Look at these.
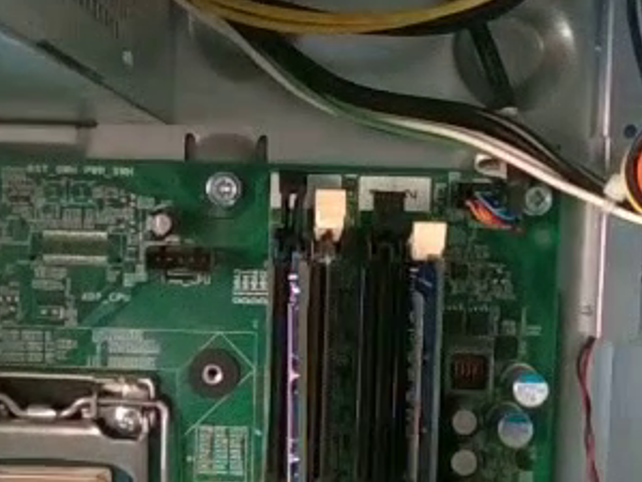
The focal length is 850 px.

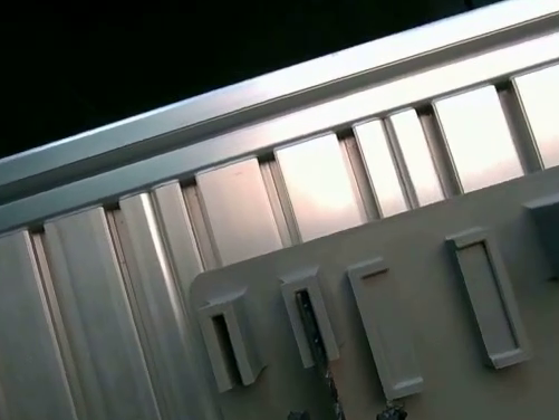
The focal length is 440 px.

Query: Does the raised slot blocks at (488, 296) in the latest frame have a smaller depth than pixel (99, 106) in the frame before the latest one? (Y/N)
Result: N
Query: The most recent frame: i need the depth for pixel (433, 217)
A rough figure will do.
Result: around 0.20m
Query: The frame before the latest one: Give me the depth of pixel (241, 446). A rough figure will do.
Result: around 0.20m
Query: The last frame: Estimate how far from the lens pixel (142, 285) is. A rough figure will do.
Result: around 0.21m
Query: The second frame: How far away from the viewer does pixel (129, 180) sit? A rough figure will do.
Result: around 0.22m
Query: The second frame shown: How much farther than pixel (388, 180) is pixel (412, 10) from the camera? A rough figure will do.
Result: around 0.81m
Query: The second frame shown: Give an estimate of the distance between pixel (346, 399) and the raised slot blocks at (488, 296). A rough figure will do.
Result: around 0.08m
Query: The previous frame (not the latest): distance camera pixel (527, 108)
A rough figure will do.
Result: around 0.21m
